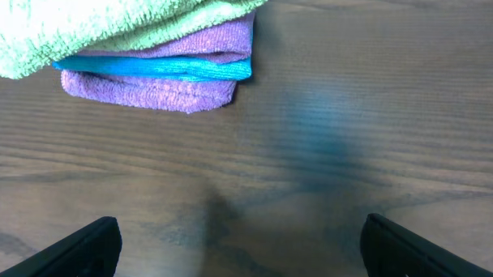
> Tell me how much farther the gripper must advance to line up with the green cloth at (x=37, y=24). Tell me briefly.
7.8 centimetres ahead.
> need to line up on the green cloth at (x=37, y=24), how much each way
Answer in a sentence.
Go 10.4 centimetres to the left and 6.4 centimetres up.
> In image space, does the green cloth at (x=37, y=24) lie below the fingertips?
No.
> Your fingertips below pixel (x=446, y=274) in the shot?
No.
